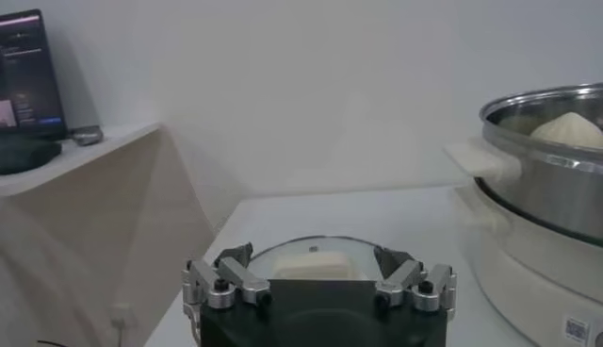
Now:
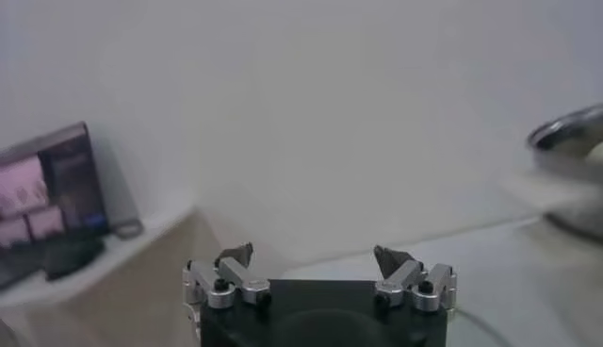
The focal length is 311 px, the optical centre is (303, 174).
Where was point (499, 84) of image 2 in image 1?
[479, 51]
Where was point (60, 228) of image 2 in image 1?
[11, 122]
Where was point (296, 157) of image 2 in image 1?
[269, 90]
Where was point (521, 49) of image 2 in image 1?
[509, 18]
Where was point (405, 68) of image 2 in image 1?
[394, 15]
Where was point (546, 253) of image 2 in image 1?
[467, 212]
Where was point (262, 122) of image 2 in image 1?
[239, 46]
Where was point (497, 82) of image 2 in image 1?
[477, 48]
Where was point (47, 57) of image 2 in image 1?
out of view
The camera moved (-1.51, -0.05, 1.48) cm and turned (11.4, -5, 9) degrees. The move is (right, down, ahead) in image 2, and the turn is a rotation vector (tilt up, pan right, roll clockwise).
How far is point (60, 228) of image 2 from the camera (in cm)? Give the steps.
Match in image 1: (11, 122)
Lens distortion: small
With the camera's turn undone = (11, 122) rotated by (-11.4, 5, -9) degrees = (59, 226)
Disparity in y = 226 − 228 = -2 px, too small to triangulate
Depth by eye ≈ 76.4 cm
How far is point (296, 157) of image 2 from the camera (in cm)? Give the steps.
Match in image 1: (269, 90)
Lens distortion: small
With the camera's turn undone = (269, 90) rotated by (-11.4, 5, -9) degrees = (289, 158)
Disparity in x = 289 − 296 = -7 px, too small to triangulate
Depth by eye ≈ 67.2 cm
